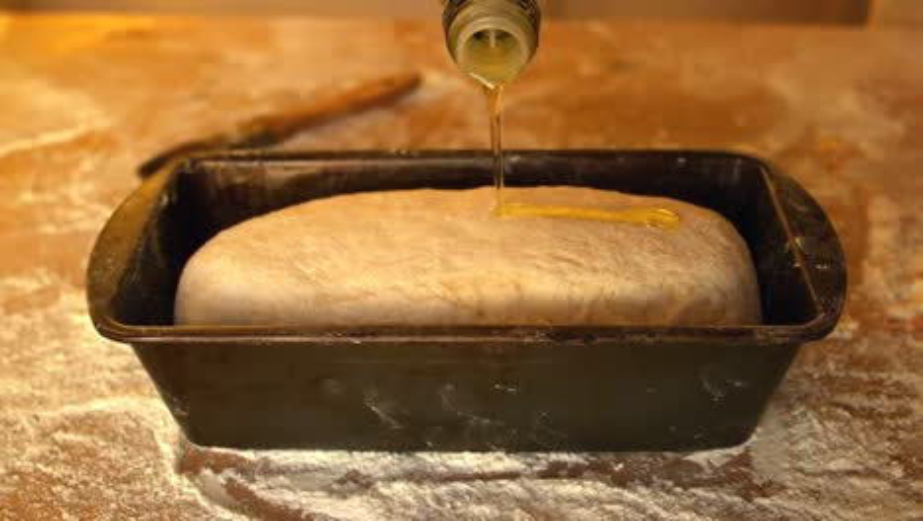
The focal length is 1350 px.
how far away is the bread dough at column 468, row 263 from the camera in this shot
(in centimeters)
53.8 centimeters.

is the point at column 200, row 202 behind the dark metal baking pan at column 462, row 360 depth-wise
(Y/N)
Y.

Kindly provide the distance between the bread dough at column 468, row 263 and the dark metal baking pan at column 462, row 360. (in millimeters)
56 millimeters.

